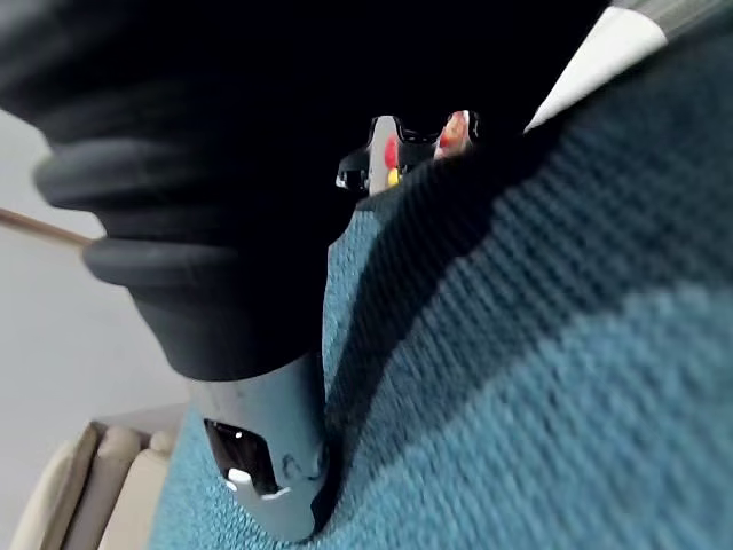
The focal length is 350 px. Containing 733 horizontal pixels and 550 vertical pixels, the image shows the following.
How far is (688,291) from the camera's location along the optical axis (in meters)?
0.041

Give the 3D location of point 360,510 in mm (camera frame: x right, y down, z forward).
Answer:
(1, 45, 70)

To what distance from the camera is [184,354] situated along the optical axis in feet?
0.207

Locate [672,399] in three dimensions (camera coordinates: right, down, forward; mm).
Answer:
(36, 13, 39)

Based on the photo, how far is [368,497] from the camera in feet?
0.229

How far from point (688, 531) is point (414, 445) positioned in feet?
0.129

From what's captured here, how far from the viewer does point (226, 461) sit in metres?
0.072

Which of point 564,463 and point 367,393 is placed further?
point 367,393

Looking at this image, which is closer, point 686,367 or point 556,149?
point 686,367

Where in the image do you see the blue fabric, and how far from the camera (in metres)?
[528, 389], 0.054 metres

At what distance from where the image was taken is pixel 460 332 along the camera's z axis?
0.066 meters

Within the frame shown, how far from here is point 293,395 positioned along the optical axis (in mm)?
67

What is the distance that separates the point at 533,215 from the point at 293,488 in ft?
0.240

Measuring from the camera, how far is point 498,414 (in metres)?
0.056

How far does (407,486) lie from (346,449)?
18 millimetres

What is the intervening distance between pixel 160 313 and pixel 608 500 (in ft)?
0.235

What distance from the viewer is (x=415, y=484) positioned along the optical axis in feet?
0.205
